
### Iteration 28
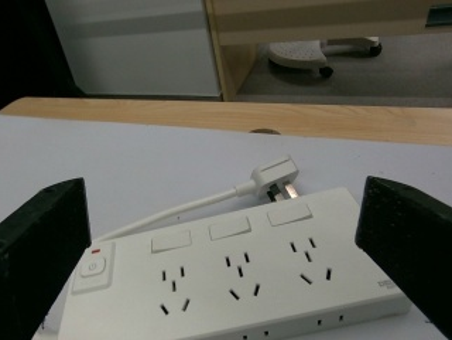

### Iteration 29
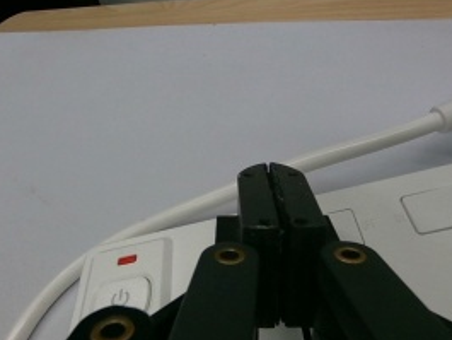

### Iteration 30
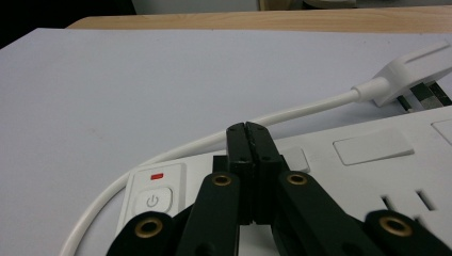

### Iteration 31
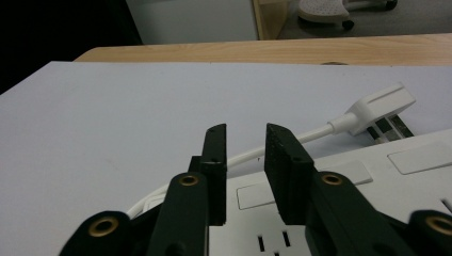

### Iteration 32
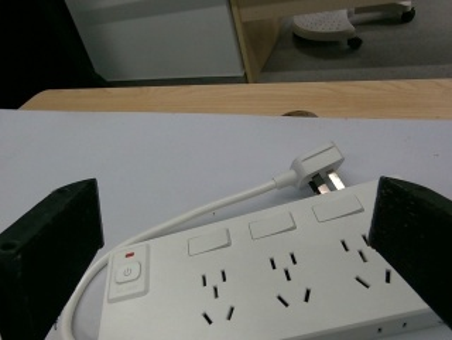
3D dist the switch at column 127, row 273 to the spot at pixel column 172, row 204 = 83 millimeters
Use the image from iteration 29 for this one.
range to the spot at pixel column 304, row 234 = 72 millimeters
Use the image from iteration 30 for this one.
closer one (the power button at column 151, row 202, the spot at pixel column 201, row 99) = the power button at column 151, row 202
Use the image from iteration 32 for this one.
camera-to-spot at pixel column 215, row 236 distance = 210 millimeters
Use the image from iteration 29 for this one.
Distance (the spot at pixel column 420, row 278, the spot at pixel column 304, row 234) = 42 millimeters
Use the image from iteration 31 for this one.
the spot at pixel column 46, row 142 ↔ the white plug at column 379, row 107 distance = 343 millimeters
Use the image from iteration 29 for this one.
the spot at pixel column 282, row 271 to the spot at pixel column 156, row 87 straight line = 193 millimeters
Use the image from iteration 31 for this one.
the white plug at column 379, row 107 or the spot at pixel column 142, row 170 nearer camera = the white plug at column 379, row 107
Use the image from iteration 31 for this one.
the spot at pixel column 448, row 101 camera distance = 174 millimeters
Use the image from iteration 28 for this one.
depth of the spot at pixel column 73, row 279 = 207 millimeters
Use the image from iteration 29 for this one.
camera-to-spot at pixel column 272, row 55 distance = 232 millimeters
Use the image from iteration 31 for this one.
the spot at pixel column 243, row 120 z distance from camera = 217 millimeters
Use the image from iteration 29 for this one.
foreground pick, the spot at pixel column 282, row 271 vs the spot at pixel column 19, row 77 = the spot at pixel column 282, row 271
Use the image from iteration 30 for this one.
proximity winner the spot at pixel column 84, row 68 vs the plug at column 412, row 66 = the plug at column 412, row 66
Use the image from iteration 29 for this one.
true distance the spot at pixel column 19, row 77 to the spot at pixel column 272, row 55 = 226 millimeters
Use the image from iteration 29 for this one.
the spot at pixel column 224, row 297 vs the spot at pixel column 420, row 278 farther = the spot at pixel column 420, row 278
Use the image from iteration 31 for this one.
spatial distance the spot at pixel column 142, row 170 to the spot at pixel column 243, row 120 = 101 millimeters
